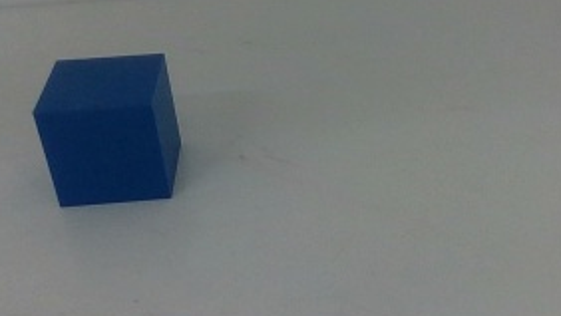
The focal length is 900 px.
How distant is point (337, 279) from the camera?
35.9cm

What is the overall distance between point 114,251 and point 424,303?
0.135 metres

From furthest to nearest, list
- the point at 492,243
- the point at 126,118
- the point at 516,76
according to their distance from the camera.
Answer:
1. the point at 516,76
2. the point at 126,118
3. the point at 492,243

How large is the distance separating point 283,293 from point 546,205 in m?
0.124

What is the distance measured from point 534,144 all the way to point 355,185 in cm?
9.3

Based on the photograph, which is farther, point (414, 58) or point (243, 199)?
point (414, 58)

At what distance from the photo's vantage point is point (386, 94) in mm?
487

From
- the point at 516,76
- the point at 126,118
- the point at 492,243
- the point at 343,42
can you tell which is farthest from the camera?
the point at 343,42

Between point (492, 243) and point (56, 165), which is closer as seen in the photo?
point (492, 243)

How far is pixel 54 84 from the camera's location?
1.375ft

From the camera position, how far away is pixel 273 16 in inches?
23.28

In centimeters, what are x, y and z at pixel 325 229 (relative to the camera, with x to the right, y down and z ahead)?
(1.9, 3.1, 38.9)

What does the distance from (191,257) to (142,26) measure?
0.826 feet

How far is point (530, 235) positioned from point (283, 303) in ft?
0.356

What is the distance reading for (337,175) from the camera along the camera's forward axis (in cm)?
42.4

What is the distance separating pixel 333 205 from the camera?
0.403 metres

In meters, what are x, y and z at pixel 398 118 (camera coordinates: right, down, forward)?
(0.062, -0.021, 0.465)

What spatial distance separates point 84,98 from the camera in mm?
401

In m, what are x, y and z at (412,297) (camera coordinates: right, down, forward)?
(0.051, 0.054, 0.346)

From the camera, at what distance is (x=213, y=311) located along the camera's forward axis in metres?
0.351

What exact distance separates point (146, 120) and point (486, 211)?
0.154 meters

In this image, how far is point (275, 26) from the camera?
1.898 ft

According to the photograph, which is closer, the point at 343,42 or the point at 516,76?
the point at 516,76
